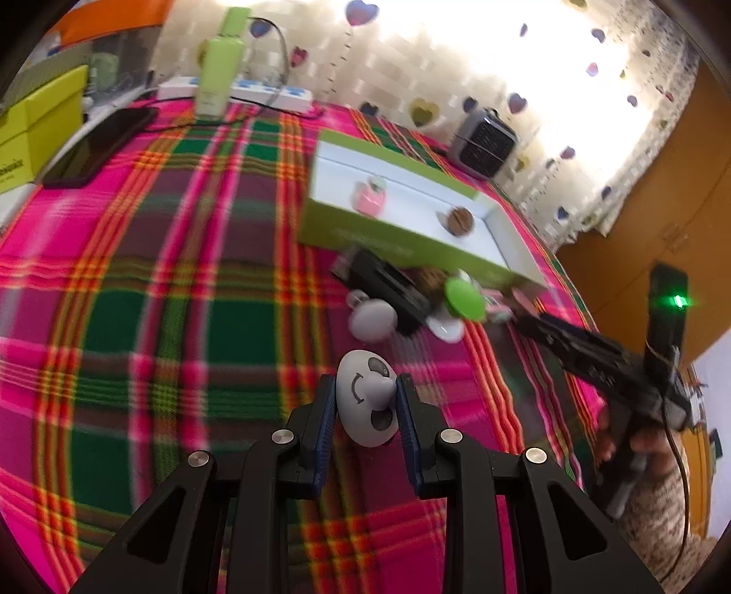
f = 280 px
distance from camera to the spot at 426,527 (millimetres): 109
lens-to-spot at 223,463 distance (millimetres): 66
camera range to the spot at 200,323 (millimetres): 126
